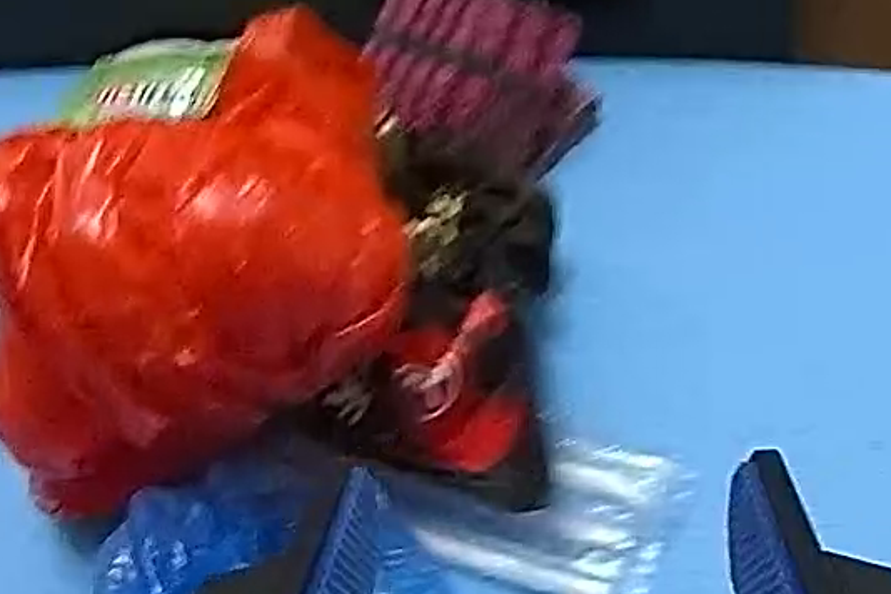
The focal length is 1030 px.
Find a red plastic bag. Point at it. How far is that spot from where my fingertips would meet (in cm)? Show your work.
Where the fingertips would meet: at (557, 521), depth ~ 12.9 cm
Red plastic bag: at (201, 277), depth ~ 17.1 cm
Ahead = object depth - fingertip depth = 17.1 - 12.9 = 4.2 cm
Right of the fingertips ~ -6.1 cm
Down from the fingertips ~ -3.0 cm
Total distance = sqrt(ahead**2 + right**2 + down**2) = sqrt(4.2**2 + (-6.1)**2 + (-3.0)**2) = 8.0 cm
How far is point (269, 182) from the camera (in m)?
0.183
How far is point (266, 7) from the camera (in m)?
0.368
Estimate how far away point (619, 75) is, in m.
0.345
